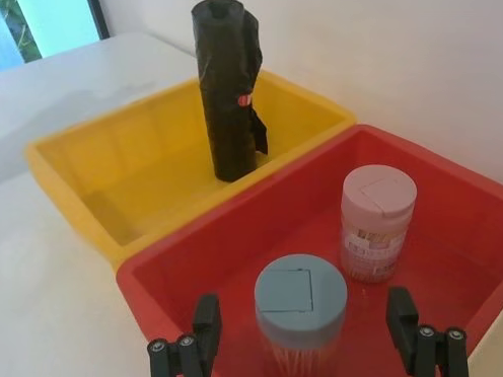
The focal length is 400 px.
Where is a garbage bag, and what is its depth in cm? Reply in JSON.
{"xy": [229, 87], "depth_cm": 32.2}
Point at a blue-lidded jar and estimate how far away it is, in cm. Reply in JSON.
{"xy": [301, 293], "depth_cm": 20.7}
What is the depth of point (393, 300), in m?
0.166
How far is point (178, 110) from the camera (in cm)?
41.0
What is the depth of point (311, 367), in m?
0.221
